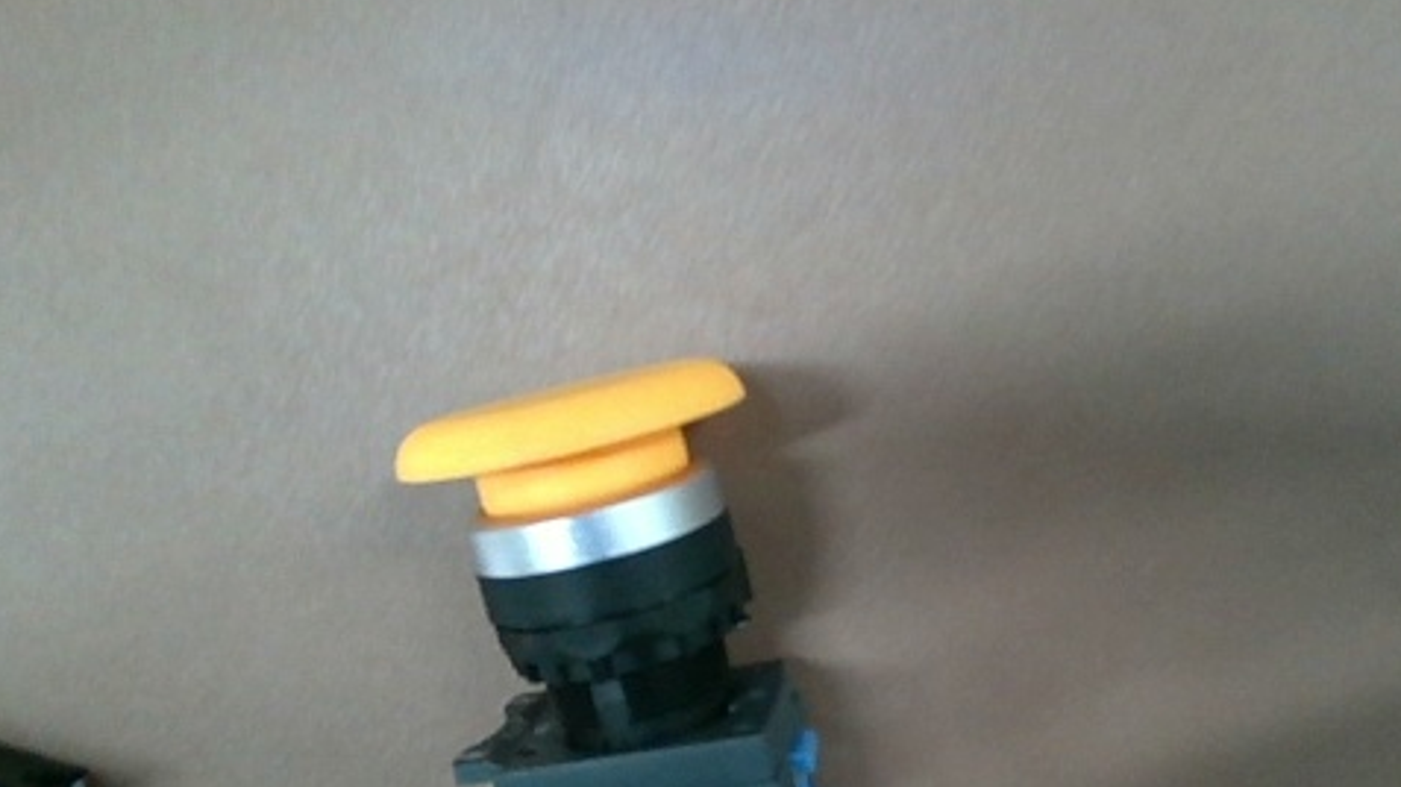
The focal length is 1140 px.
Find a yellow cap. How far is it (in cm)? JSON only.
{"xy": [568, 447], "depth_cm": 12.2}
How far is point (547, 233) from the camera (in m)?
0.14
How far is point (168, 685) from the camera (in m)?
0.16
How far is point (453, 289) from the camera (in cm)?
14.5
